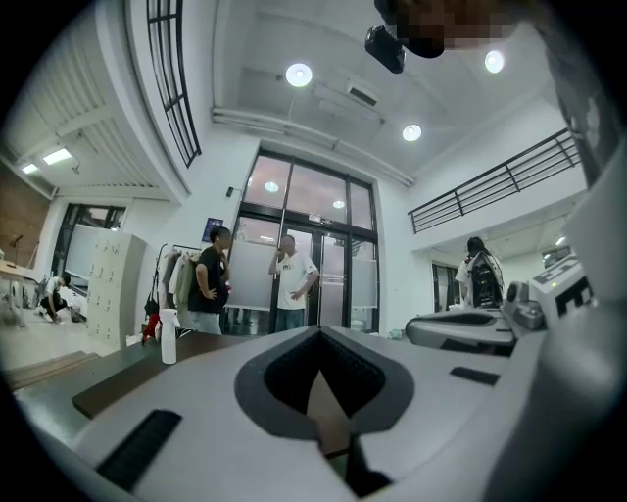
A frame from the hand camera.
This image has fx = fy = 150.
Prompt: What is the distance between the camera and pixel (318, 182)? I need it in centimeters. No need to be exact. Don't use digits.
Response: three hundred sixty centimetres

Prompt: What's the 3D distance pixel (343, 149) to pixel (335, 173)? I need it in centimeters. No need to be exact. Don't use digits.
Response: sixty-eight centimetres

Prompt: How far away from the viewer does pixel (335, 173) sit? I need it in centimeters. No need to be exact. Don't use digits.
Response: three hundred eighty-seven centimetres

Prompt: Do you think pixel (249, 164) or pixel (398, 221) is closer to the camera?
Response: pixel (249, 164)

Prompt: What's the depth of pixel (343, 149) in this frame? I need it in centimeters. No need to be exact. Don't use digits.
Response: three hundred forty-four centimetres

Prompt: What's the depth to pixel (363, 275)? I need it in centimeters. No need to be exact. Don't use digits.
Response: three hundred forty-six centimetres

